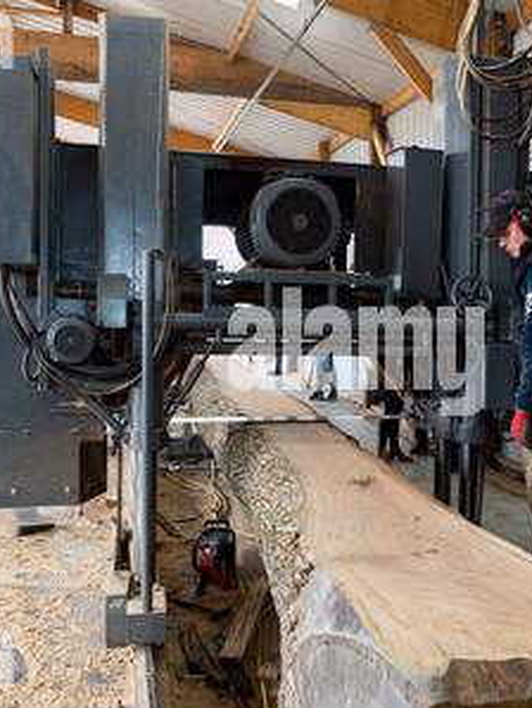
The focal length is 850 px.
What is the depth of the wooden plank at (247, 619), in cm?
364.3
